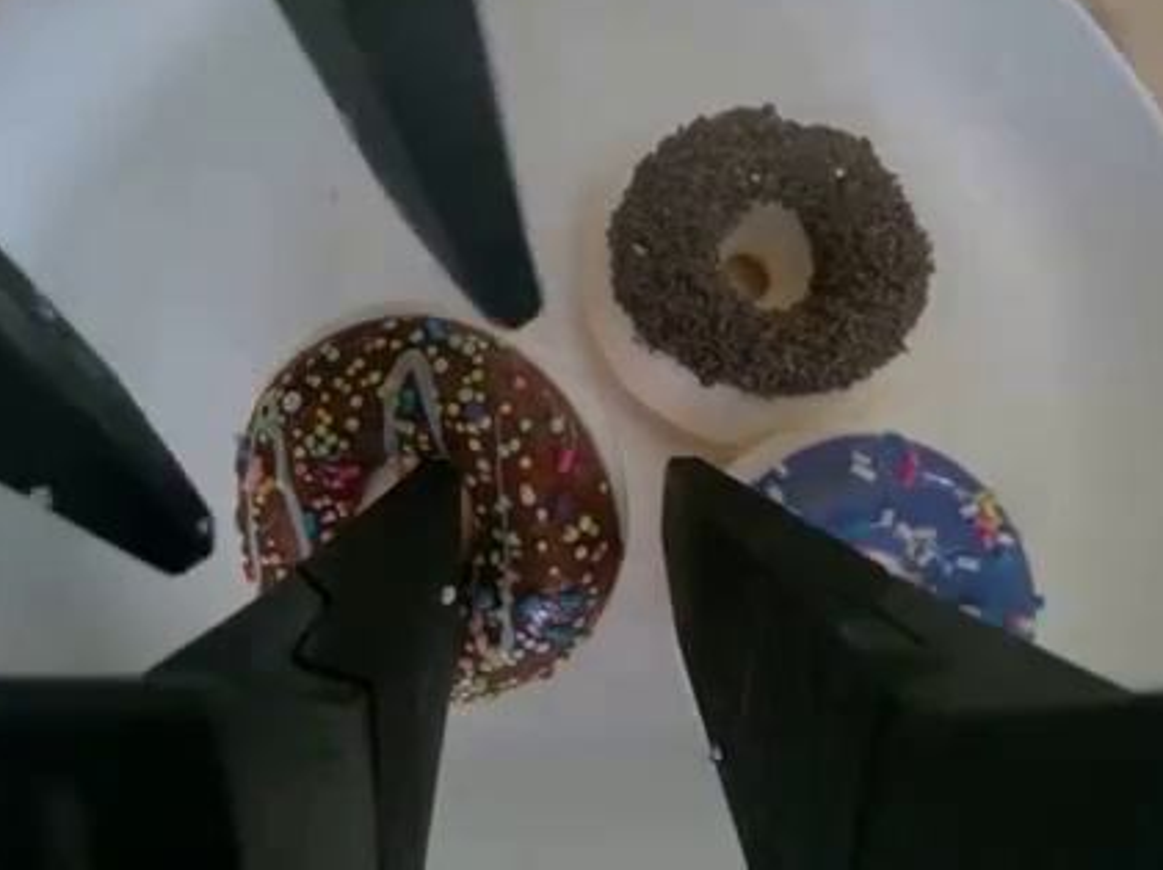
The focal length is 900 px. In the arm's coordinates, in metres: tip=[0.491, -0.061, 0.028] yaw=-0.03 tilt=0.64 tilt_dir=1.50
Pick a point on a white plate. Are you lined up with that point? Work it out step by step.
White plate: at (125, 125)
Spot straight below the gripper: (558, 521)
Offset right in the picture ≈ -0.063 m
Offset up in the picture ≈ 0.059 m
Picture right, in the arm's axes = (cos(yaw), sin(yaw)) = (cos(-0.03), sin(-0.03)) = (1.000, -0.030)
Picture up, in the arm's axes = (-sin(yaw), cos(yaw)) = (0.030, 1.000)
Move = offset right × picture right + offset up × picture up = -0.063 × (1.000, -0.030) + 0.059 × (0.030, 1.000) = (-0.061, 0.061) m
New position = tip + move = (0.491, -0.061) + (-0.061, 0.061) = (0.430, 0.000) m
Distance to move = √((-0.061)² + 0.061²) = 0.086 m
Lined up (within 0.02 m)? 0.086 ≥ 0.02, so no
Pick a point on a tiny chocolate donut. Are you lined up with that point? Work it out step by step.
Tiny chocolate donut: at (744, 161)
Spot straight below the gripper: (558, 521)
Offset right in the picture ≈ 0.028 m
Offset up in the picture ≈ 0.050 m
Picture right, in the arm's axes = (cos(yaw), sin(yaw)) = (cos(-0.03), sin(-0.03)) = (1.000, -0.030)
Picture up, in the arm's axes = (-sin(yaw), cos(yaw)) = (0.030, 1.000)
Move = offset right × picture right + offset up × picture up = 0.028 × (1.000, -0.030) + 0.050 × (0.030, 1.000) = (0.030, 0.049) m
New position = tip + move = (0.491, -0.061) + (0.030, 0.049) = (0.521, -0.012) m
Distance to move = √(0.030² + 0.049²) = 0.057 m
Lined up (within 0.02 m)? 0.057 ≥ 0.02, so no
